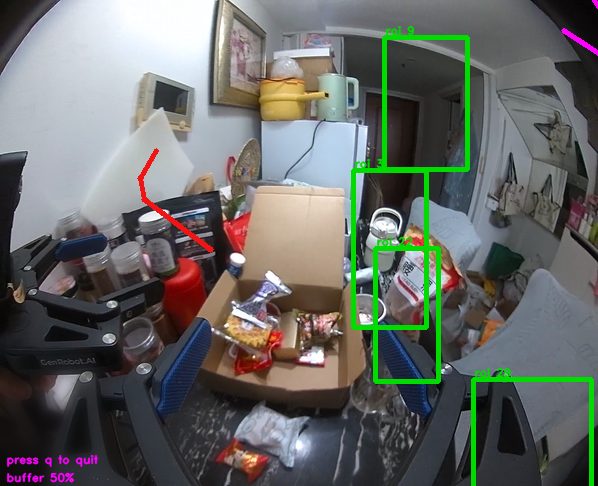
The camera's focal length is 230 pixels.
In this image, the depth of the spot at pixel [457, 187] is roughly 1649 mm.
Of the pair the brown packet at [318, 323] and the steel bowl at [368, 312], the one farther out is the steel bowl.
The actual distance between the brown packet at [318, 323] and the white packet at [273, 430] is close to 217 mm.
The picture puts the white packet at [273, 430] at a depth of 262 mm.
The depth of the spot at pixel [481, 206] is 1439 mm.
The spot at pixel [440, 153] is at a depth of 2496 mm.
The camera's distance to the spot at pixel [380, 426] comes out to 291 mm.
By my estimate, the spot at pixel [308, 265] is 506 mm from the camera.
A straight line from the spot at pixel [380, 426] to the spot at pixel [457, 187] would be 2111 mm long.
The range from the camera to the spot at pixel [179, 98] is 498 mm.
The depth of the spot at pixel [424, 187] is 3007 mm.
